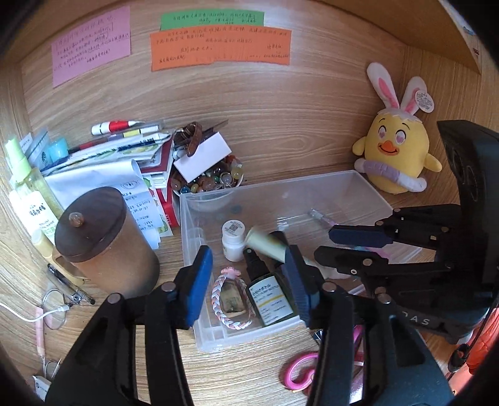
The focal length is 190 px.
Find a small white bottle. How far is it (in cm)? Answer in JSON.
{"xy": [233, 239], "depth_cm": 19.9}
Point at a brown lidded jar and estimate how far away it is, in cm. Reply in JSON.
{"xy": [100, 240], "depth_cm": 11.5}
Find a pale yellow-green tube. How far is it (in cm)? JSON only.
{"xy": [265, 245], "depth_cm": 20.1}
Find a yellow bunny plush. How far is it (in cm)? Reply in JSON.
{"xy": [394, 156], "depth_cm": 27.7}
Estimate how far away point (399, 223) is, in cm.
12.5
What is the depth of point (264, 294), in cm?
16.1
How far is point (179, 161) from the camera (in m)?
0.23
